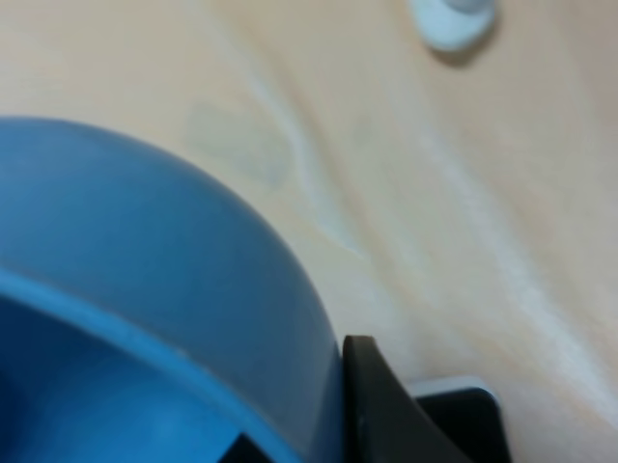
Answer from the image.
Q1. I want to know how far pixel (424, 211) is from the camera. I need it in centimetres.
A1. Roughly 35.1 centimetres from the viewpoint.

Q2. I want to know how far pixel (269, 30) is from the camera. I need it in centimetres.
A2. Roughly 35.3 centimetres from the viewpoint.

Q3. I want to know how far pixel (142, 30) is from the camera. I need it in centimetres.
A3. Roughly 36.1 centimetres from the viewpoint.

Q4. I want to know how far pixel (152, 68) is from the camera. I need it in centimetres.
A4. Roughly 36.2 centimetres from the viewpoint.

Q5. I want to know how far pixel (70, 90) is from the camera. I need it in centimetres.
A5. Roughly 36.8 centimetres from the viewpoint.

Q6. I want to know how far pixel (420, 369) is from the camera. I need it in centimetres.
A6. Roughly 35.7 centimetres from the viewpoint.

